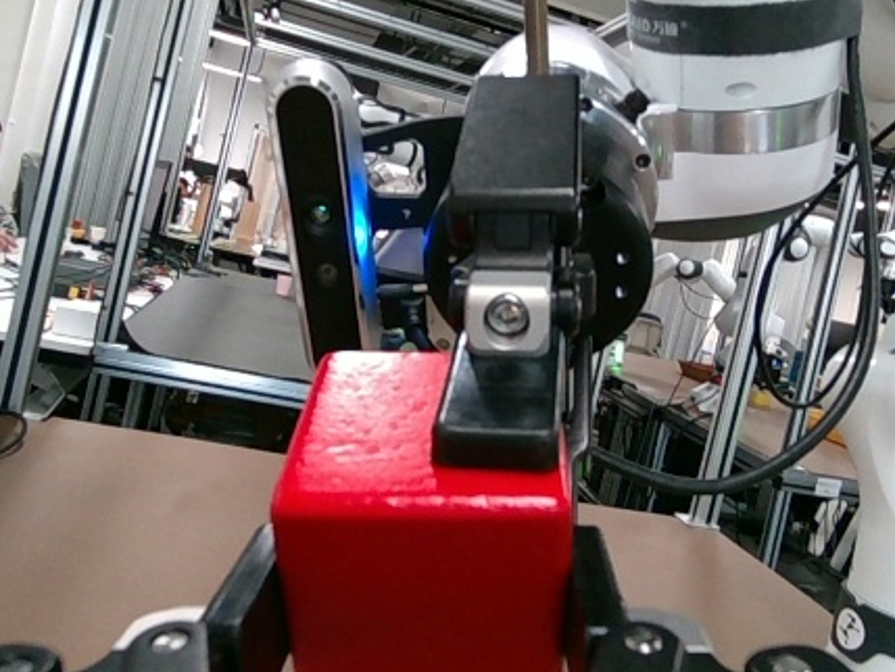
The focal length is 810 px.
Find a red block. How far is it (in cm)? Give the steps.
Position in the image: (422, 570)
Edge pixels: (274, 529), (570, 529)
Size in the image = 570 - 274 = 296 px
True size ≈ 4.7 cm
Distance = focal length * true size / size in the image = 810 * 4.7 / 296 = 12.9 cm
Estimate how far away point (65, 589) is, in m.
0.75
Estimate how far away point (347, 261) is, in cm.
22.9
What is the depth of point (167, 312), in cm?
238.5
